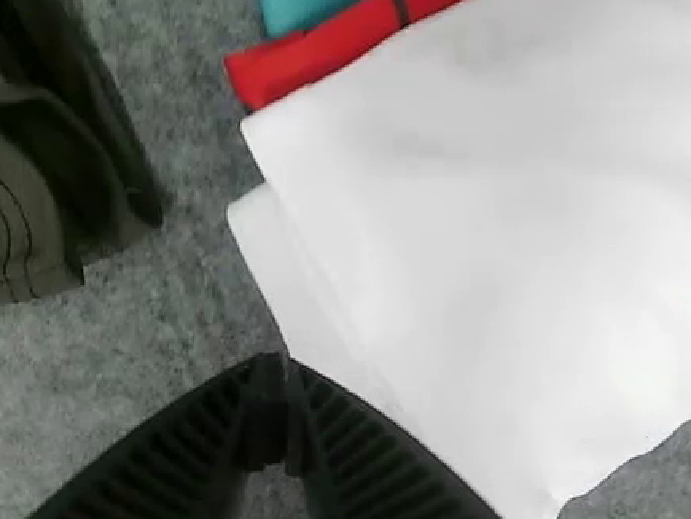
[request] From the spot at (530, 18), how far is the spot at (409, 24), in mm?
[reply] Around 29 mm
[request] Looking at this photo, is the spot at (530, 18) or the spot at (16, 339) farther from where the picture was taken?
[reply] The spot at (16, 339)
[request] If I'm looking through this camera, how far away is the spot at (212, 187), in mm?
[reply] Around 232 mm
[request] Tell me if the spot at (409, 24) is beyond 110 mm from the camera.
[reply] Yep
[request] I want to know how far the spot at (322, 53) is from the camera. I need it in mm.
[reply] Around 181 mm
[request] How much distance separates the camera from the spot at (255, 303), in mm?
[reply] Around 243 mm
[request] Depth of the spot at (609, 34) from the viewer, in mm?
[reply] Around 171 mm
